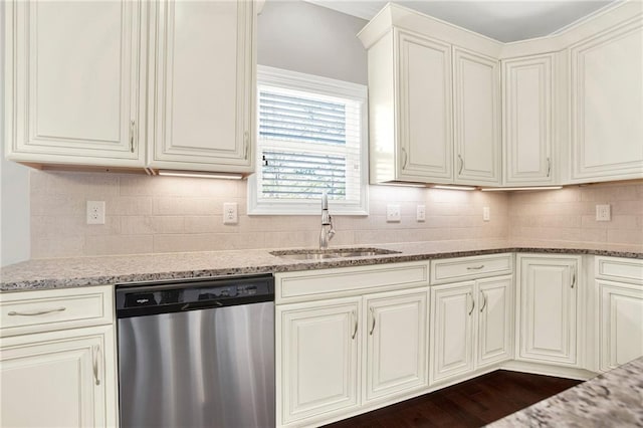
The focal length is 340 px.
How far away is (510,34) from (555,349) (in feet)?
8.44

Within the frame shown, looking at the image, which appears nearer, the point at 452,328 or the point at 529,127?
the point at 452,328

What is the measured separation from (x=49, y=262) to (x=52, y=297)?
54 cm

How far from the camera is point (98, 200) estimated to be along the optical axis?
1871 millimetres

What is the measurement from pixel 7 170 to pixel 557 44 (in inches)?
143

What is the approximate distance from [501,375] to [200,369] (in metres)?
2.15

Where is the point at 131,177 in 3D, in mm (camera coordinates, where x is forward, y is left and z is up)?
(1939, 1091, 210)

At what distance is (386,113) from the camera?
2414 millimetres

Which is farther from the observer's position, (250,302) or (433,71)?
(433,71)

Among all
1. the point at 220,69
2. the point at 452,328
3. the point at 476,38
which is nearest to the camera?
the point at 220,69

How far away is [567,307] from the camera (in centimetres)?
233

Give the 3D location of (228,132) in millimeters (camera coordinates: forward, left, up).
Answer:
(1816, 499, 439)

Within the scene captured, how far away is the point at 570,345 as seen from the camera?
232cm

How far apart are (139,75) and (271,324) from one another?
1.36 meters

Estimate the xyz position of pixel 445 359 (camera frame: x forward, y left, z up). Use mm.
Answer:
(2096, -768, -899)

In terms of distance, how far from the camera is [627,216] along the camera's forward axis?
2.50 metres

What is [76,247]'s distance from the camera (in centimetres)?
183

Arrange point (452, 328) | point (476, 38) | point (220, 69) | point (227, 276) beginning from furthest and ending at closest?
point (476, 38) > point (452, 328) > point (220, 69) > point (227, 276)

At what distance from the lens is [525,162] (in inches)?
105

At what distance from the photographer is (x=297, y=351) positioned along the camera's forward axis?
166 cm

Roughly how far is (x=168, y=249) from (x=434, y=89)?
6.89 ft

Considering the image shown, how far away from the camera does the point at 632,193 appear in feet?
8.15

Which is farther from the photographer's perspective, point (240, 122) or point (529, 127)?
point (529, 127)
